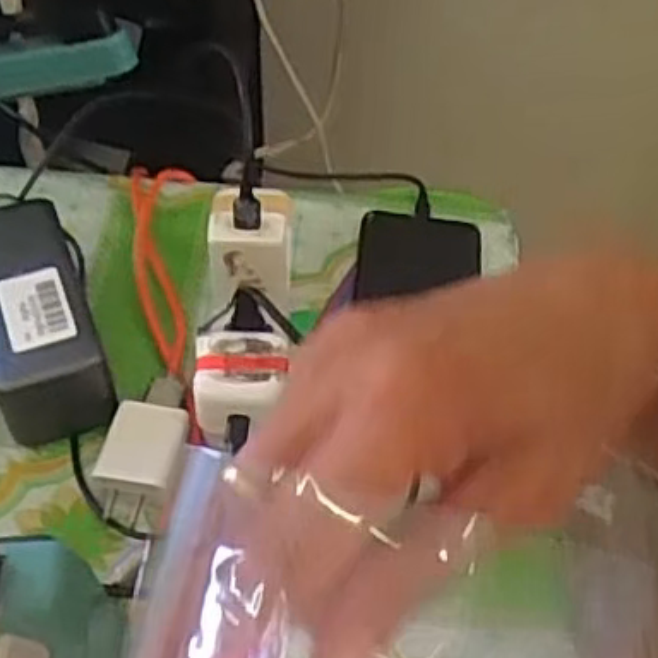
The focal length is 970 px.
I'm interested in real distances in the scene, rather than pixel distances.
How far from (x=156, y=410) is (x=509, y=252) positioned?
258 millimetres

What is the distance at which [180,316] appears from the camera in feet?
1.872

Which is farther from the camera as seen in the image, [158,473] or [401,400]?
[158,473]

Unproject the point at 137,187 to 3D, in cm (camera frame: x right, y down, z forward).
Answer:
(-12.2, -9.0, 62.7)

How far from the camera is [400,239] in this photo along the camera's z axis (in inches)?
23.64

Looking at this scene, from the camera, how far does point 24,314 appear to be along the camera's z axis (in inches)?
19.04

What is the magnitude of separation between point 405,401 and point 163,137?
78.8 cm

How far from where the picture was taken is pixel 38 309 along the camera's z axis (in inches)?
19.10

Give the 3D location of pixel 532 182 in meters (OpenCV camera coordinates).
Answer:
(0.296, -0.213, 1.403)

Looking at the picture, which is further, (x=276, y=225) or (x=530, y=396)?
(x=276, y=225)

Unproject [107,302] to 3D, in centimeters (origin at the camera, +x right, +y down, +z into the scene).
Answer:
(-12.7, -1.5, 56.0)

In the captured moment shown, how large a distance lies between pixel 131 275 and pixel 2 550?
245 millimetres

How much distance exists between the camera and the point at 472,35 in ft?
3.759

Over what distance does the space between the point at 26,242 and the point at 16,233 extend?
1.1 cm

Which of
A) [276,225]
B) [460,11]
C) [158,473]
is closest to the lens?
[158,473]

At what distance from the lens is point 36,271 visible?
1.641 ft

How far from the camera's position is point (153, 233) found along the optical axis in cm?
59.7

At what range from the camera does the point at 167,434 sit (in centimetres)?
47.4

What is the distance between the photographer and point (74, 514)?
0.469m

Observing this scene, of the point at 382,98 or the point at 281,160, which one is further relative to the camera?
the point at 382,98

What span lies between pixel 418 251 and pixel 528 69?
0.699 meters

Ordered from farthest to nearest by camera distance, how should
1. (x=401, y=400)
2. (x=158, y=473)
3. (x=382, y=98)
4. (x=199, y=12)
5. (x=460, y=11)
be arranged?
1. (x=382, y=98)
2. (x=460, y=11)
3. (x=199, y=12)
4. (x=158, y=473)
5. (x=401, y=400)

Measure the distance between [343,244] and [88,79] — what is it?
0.811 ft
